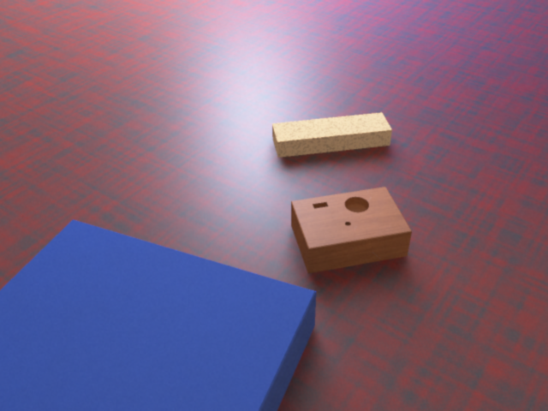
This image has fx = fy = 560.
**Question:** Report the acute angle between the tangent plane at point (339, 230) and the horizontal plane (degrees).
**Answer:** 0°

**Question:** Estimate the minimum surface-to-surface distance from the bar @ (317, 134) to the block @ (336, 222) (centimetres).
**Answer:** 8.1 cm

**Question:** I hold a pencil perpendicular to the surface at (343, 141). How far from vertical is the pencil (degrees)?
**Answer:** 90°

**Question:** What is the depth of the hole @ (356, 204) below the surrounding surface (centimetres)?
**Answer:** 0.7 cm

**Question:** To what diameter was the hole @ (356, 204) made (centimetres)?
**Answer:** 1.7 cm

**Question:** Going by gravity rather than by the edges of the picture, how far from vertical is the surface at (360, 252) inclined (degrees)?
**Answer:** 0°

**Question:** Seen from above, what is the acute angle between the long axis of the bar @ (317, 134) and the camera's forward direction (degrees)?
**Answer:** 82°

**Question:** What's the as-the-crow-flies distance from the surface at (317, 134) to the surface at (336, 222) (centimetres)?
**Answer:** 11.7 cm

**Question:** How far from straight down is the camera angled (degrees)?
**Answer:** 50°

